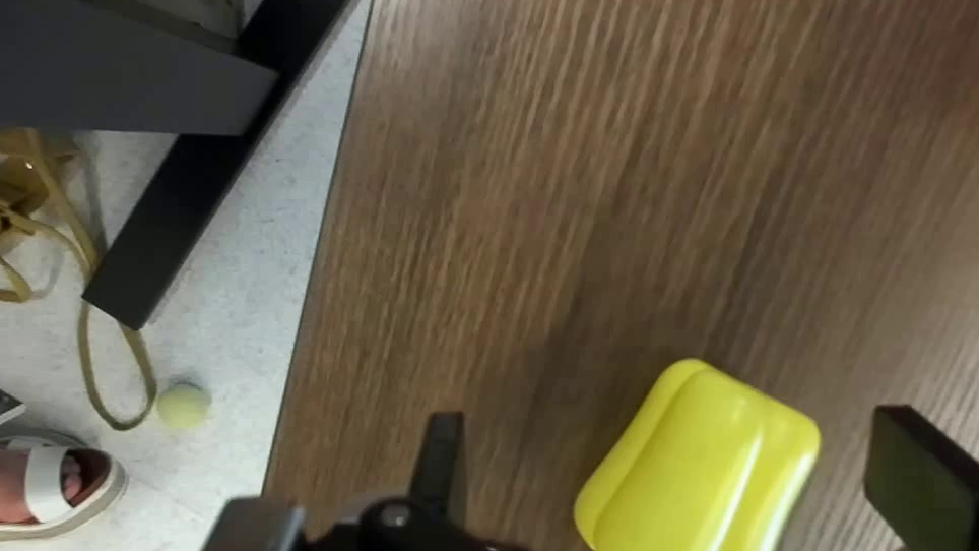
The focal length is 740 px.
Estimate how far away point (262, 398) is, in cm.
92.8
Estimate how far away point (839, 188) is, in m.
0.205
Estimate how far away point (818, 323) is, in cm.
21.5
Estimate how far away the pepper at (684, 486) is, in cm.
19.4
